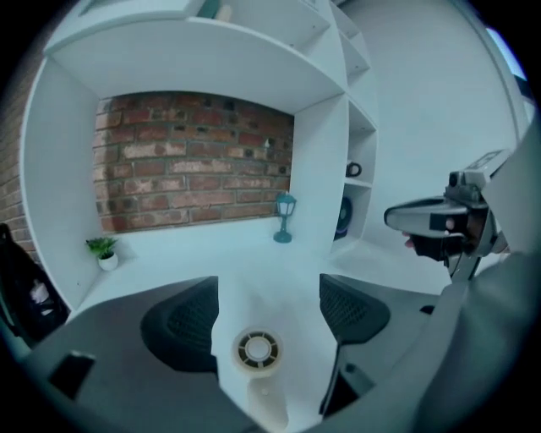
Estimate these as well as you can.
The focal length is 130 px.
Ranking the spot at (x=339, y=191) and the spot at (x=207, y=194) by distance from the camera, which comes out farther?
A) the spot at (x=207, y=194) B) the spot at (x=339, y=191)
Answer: A
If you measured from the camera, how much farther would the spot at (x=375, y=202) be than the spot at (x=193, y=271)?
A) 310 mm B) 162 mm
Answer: B
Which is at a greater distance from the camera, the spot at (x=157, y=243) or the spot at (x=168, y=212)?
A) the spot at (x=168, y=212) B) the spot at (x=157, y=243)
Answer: A
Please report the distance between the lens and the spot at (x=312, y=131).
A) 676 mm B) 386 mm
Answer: B
